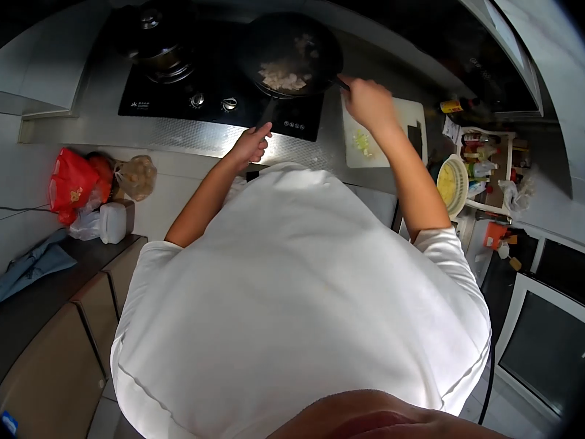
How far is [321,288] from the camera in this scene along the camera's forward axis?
0.228 meters

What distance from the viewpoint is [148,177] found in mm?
1205

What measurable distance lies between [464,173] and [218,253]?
1.051 m

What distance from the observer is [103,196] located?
98.2 cm

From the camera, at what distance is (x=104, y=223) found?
98.0 cm

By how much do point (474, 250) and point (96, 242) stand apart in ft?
7.340

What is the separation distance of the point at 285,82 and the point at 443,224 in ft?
1.806

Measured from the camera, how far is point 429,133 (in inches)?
32.31

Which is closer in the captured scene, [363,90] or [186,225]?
[363,90]

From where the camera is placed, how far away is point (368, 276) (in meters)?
0.234

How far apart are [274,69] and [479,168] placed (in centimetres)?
97.7

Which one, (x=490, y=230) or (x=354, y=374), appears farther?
(x=490, y=230)

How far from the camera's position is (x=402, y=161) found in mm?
354

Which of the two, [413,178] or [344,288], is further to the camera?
[413,178]

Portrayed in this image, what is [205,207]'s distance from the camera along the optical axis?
0.423 meters

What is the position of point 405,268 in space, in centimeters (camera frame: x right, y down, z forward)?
(13.5, 5.9, 24.0)

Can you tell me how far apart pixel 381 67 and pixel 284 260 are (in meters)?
0.832

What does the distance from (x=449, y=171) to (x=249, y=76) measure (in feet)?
3.005

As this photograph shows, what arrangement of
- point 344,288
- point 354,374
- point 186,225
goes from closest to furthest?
1. point 354,374
2. point 344,288
3. point 186,225

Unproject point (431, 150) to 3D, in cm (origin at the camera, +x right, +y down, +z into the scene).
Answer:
(62.7, -30.5, 83.8)

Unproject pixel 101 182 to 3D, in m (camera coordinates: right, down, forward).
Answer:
(-1.144, -0.220, 0.981)

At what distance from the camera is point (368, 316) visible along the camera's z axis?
0.203 meters

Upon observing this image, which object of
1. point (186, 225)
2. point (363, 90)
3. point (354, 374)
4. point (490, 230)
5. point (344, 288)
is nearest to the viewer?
point (354, 374)
